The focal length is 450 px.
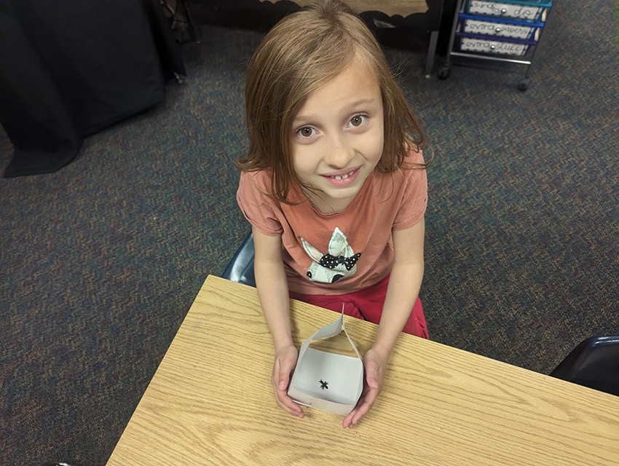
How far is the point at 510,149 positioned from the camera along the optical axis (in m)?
1.82

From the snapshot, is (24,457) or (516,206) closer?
(24,457)

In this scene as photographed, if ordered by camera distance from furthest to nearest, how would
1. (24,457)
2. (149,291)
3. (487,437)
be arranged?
1. (149,291)
2. (24,457)
3. (487,437)

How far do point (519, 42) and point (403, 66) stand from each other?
0.49 meters

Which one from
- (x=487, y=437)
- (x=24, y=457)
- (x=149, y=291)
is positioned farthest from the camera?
(x=149, y=291)

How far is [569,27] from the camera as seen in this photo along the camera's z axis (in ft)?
7.03

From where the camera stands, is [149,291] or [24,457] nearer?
[24,457]

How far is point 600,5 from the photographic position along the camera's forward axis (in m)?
2.22

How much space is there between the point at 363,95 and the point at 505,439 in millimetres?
513

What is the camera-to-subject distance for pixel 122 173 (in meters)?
1.91

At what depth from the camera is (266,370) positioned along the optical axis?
70 centimetres

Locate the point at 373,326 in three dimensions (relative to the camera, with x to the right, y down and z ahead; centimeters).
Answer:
(11, 15, 74)

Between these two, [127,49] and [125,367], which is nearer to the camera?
[125,367]

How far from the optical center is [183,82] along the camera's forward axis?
218 centimetres

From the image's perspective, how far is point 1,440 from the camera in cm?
137

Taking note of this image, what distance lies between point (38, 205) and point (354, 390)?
67.1 inches

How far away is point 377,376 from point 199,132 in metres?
1.60

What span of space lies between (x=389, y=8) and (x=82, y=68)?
48.7 inches

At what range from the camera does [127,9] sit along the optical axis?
1708mm

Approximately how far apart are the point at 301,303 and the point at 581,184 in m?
1.42

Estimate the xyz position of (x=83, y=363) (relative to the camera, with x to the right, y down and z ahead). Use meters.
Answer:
(-0.74, 0.43, 1.48)

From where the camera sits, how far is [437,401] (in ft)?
2.16

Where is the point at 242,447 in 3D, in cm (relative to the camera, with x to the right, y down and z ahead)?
(-9, 30, 64)
